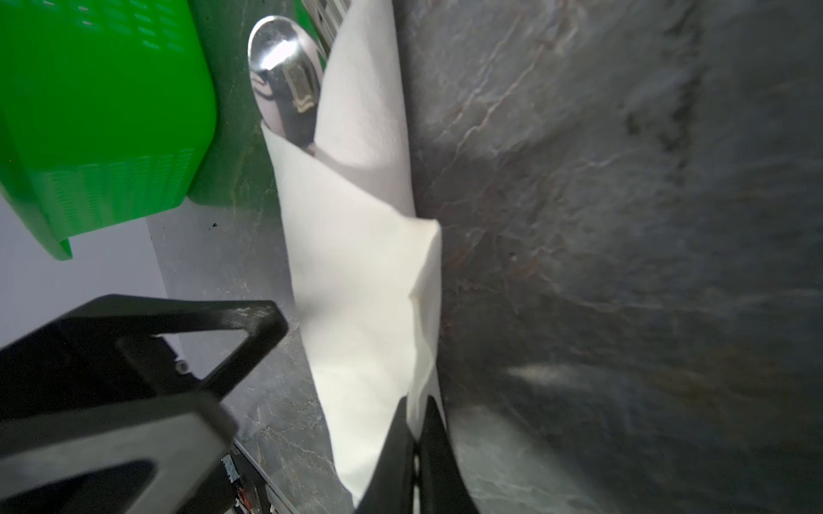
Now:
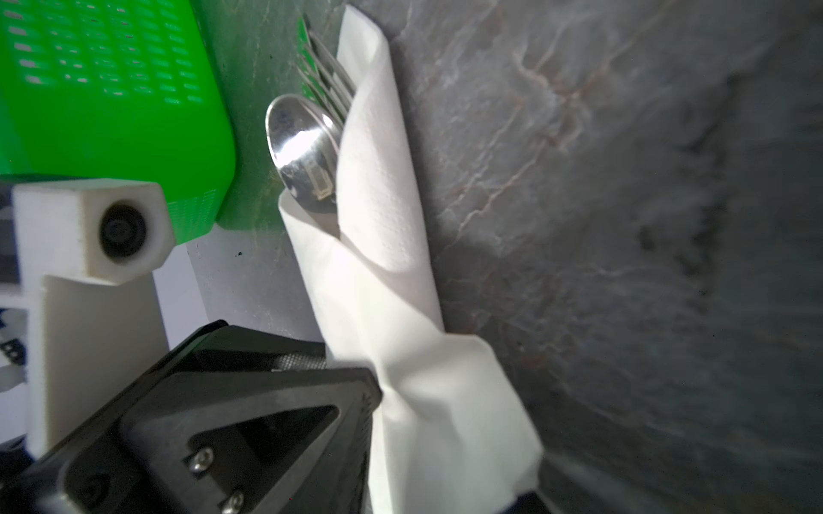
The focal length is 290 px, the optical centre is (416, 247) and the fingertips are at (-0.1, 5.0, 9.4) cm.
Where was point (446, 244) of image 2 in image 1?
[443, 168]
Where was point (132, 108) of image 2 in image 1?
[103, 44]
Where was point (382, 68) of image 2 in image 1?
out of view
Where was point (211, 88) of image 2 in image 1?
[192, 39]
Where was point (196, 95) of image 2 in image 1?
[177, 44]
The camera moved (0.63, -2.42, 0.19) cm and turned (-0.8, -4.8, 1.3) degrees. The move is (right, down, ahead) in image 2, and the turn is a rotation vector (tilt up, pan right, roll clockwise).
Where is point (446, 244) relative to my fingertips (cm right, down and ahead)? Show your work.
In image 1: (443, 168)
Lens distortion: small
Corrected for the turn = (443, 168) rotated by (0.8, 4.8, -1.3) degrees = (466, 162)
Shift in y = 162 − 244 = -82 px
Pixels from centre = 162 − 247 = -85 px
Depth = (focal length × move down − pixels from centre × move ahead) / shift = (290 × (-2.42) − (-85) × 0.19) / (-82) = (-701.8 − (-16.15)) / (-82) = -685.65 / (-82) = 8.4 cm
Right of the camera = (x − centre x) × depth / focal length = (446 − 416) × 8.4 / 290 = 0.9 cm
Down from the camera = (y − centre y) × depth / focal length = (244 − 247) × 8.4 / 290 = -0.1 cm
Offset = (right, down, depth) − fingertips = (0.9, -0.1, 8.4) − (-0.1, 5.0, 9.4) = (1.0, -5.1, -1.0) cm
Between the fingers? no
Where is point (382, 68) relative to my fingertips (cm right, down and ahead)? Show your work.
In image 1: out of view, so can't triangulate
Estimated depth ≈ 8.0 cm
Right of the camera ≈ -0.9 cm
Down from the camera ≈ -4.6 cm
Offset = (right, down, depth) − fingertips = (-0.9, -4.6, 8.0) − (-0.1, 5.0, 9.4) = (-0.8, -9.6, -1.4) cm
Between the fingers? no
